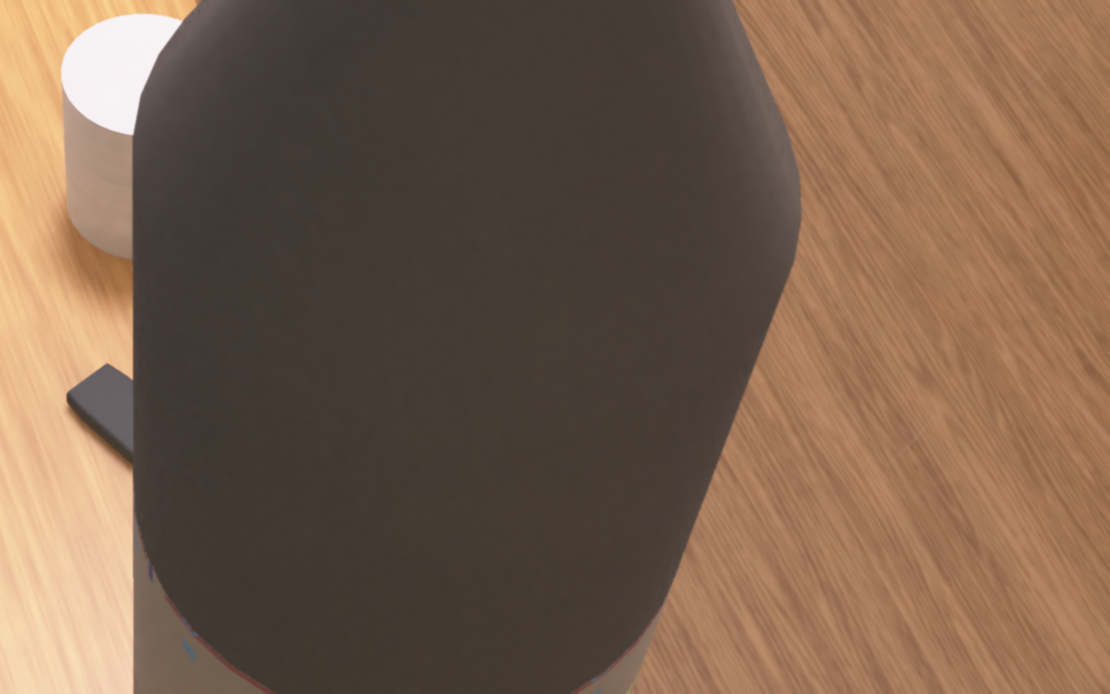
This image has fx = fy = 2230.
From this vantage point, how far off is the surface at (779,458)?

1.672 metres

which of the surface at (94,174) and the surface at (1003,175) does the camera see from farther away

the surface at (1003,175)

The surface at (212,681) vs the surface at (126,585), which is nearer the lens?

the surface at (212,681)

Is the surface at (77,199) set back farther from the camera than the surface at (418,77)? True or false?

true

